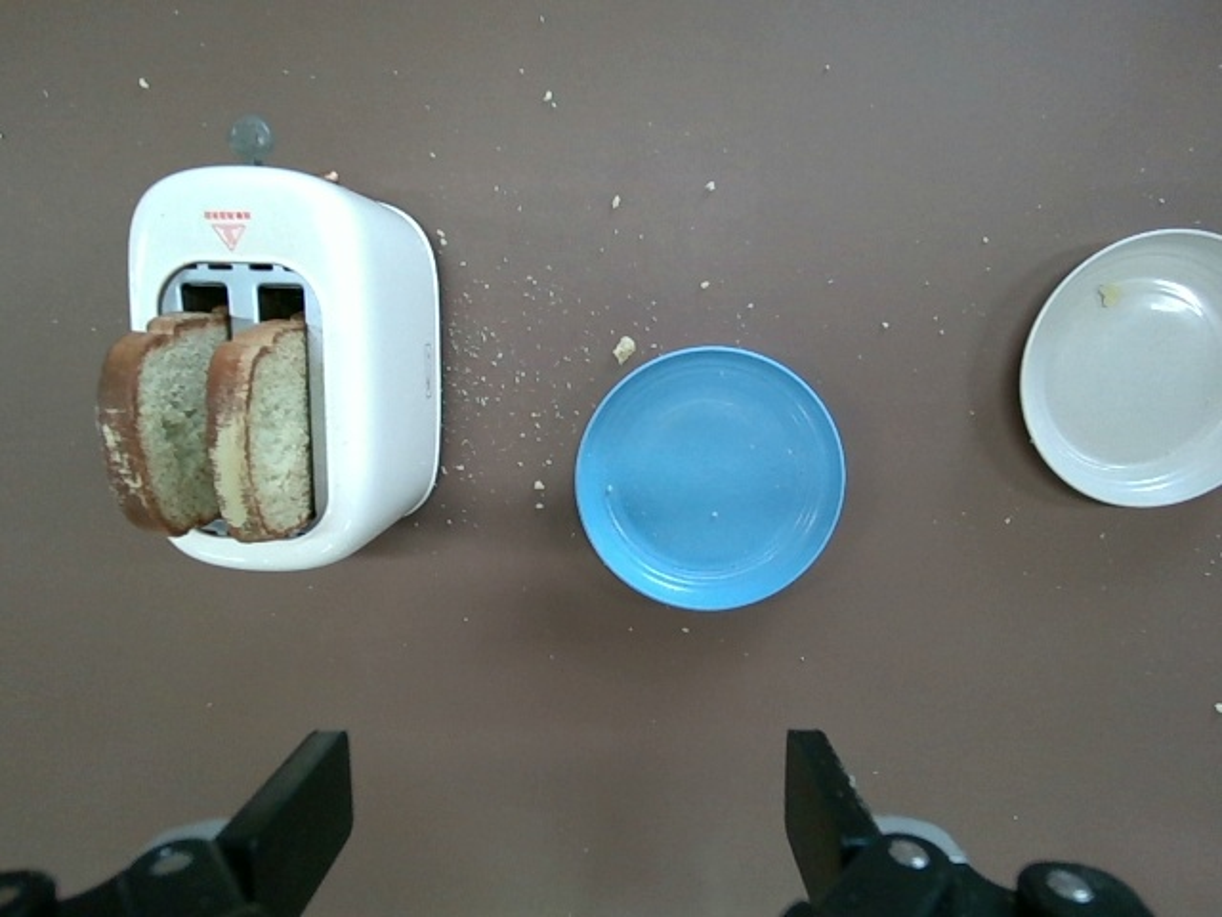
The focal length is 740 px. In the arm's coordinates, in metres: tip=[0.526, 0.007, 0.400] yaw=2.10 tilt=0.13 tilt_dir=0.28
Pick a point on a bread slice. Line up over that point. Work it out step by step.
Bread slice: at (155, 371)
Where the gripper would land: (619, 438)
Gap right in the image ≈ -0.210 m
Gap up in the image ≈ 0.072 m
Image right, in the arm's axes = (cos(yaw), sin(yaw)) = (cos(2.10), sin(2.10)) = (-0.505, 0.863)
Image up, in the arm's axes = (-sin(yaw), cos(yaw)) = (-0.863, -0.505)
Move = gap right · image right + gap up · image up = -0.210 · (-0.505, 0.863) + 0.072 · (-0.863, -0.505) = (0.044, -0.218) m
New position = tip + move = (0.526, 0.007) + (0.044, -0.218) = (0.570, -0.211) m
Length of the move = √(0.044² + (-0.218)²) = 0.222 m
Lined up before moving (within 0.02 m)? 0.222 ≥ 0.02, so no
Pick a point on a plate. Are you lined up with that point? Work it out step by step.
Plate: at (711, 457)
Where the gripper would land: (619, 438)
Gap right in the image ≈ 0.068 m
Gap up in the image ≈ -0.017 m
Image right, in the arm's axes = (cos(yaw), sin(yaw)) = (cos(2.10), sin(2.10)) = (-0.505, 0.863)
Image up, in the arm's axes = (-sin(yaw), cos(yaw)) = (-0.863, -0.505)
Move = gap right · image right + gap up · image up = 0.068 · (-0.505, 0.863) + (-0.017) · (-0.863, -0.505) = (-0.020, 0.067) m
New position = tip + move = (0.526, 0.007) + (-0.020, 0.067) = (0.506, 0.074) m
Length of the move = √((-0.020)² + 0.067²) = 0.070 m
Lined up (within 0.02 m)? 0.070 ≥ 0.02, so no
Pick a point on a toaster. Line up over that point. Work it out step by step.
Toaster: at (256, 239)
Where the gripper would land: (619, 438)
Gap right in the image ≈ -0.182 m
Gap up in the image ≈ 0.134 m
Image right, in the arm's axes = (cos(yaw), sin(yaw)) = (cos(2.10), sin(2.10)) = (-0.505, 0.863)
Image up, in the arm's axes = (-sin(yaw), cos(yaw)) = (-0.863, -0.505)
Move = gap right · image right + gap up · image up = -0.182 · (-0.505, 0.863) + 0.134 · (-0.863, -0.505) = (-0.024, -0.225) m
New position = tip + move = (0.526, 0.007) + (-0.024, -0.225) = (0.502, -0.218) m
Length of the move = √((-0.024)² + (-0.225)²) = 0.226 m
Lined up before moving (within 0.02 m)? 0.226 ≥ 0.02, so no
